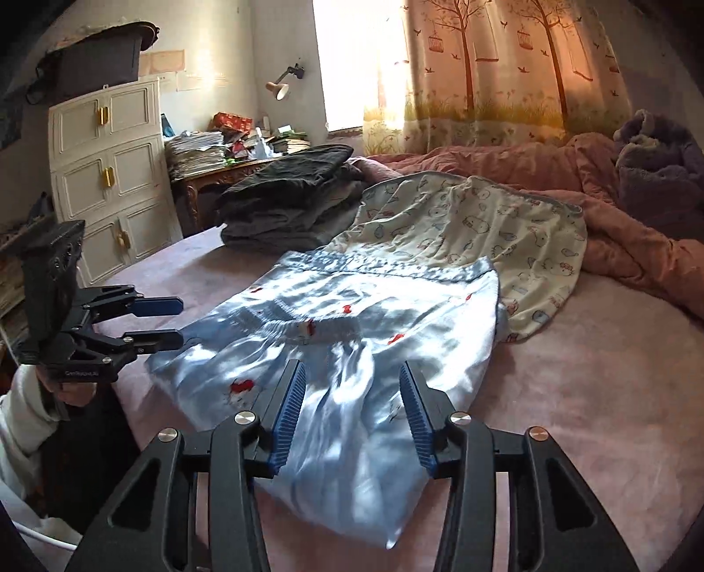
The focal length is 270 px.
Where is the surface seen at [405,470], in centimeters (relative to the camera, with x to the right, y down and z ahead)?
(2.7, 8.9, 11.6)

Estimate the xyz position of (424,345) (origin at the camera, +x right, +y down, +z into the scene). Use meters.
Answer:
(0.053, 0.036, 0.191)

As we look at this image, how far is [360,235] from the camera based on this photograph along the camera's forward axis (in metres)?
0.497

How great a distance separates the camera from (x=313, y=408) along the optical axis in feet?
0.496

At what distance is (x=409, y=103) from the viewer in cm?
110.7

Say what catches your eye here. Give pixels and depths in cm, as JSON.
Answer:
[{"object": "gathered waistband", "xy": [321, 328], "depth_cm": 20.8}, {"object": "cream printed garment", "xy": [484, 229], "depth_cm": 40.7}]

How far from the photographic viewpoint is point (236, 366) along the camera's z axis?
180mm

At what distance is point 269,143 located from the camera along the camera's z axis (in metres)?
1.508

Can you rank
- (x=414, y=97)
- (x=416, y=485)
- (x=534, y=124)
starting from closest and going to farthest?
(x=416, y=485) → (x=534, y=124) → (x=414, y=97)

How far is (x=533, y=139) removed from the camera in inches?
34.00

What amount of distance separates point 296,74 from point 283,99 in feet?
0.806

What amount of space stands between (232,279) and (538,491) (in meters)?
0.444

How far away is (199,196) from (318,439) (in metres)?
1.429

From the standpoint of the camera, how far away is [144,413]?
0.178 metres

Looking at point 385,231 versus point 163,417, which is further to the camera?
point 385,231

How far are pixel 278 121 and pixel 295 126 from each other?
0.630ft

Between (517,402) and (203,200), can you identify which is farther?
(203,200)

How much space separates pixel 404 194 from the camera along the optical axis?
52.0cm
